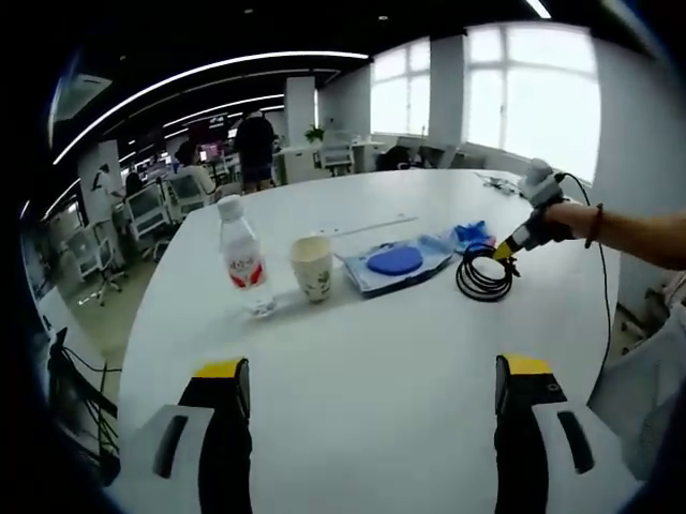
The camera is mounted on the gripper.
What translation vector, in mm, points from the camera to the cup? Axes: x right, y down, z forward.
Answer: (-84, -19, 345)
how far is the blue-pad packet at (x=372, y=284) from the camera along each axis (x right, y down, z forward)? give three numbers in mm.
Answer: (11, 31, 360)
